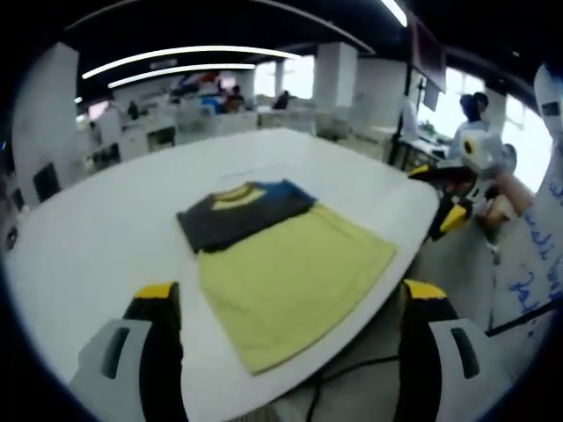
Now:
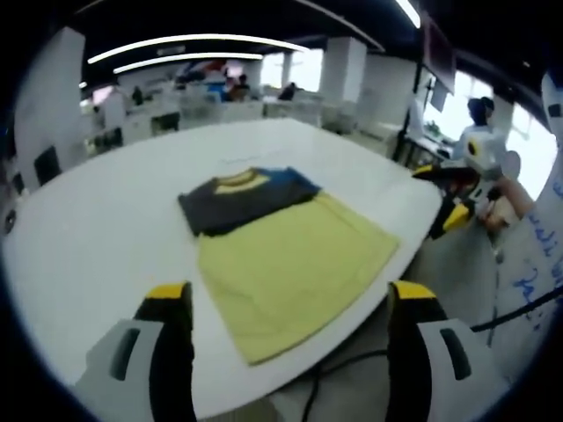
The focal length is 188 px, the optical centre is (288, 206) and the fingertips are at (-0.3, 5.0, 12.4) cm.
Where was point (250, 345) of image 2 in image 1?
[252, 356]
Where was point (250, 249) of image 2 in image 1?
[248, 264]
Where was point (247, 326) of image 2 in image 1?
[248, 338]
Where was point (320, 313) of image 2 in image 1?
[319, 323]
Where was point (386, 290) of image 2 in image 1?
[386, 297]
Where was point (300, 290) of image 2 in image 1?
[298, 302]
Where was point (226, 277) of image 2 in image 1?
[226, 292]
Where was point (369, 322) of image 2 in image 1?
[367, 329]
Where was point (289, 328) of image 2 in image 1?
[289, 339]
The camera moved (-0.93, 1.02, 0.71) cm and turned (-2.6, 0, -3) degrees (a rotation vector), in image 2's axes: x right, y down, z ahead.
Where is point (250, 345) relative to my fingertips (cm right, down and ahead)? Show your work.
Match in image 1: (252, 356)
Lens distortion: too large to triangulate
Depth by eye ≈ 18.1 cm
Right of the camera ≈ -4.7 cm
Down from the camera ≈ 17.3 cm
Offset = (right, down, depth) - fingertips = (-4.7, 17.3, 18.1) - (-0.3, 5.0, 12.4) = (-4.4, 12.3, 5.7) cm
Would closing now pinch that exact spot? no
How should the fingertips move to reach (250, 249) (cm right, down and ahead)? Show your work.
Match in image 1: (248, 264)
Lens distortion: small
Without the rotation = (248, 264) rotated by (2.6, 0, 3) degrees = (246, 253)
Disparity in x = 246 - 250 = -4 px, too small to triangulate
Depth by eye ≈ 31.5 cm
Right of the camera ≈ -6.6 cm
Down from the camera ≈ 7.5 cm
Offset = (right, down, depth) - fingertips = (-6.6, 7.5, 31.5) - (-0.3, 5.0, 12.4) = (-6.3, 2.5, 19.1) cm
Would closing now pinch that exact spot? no
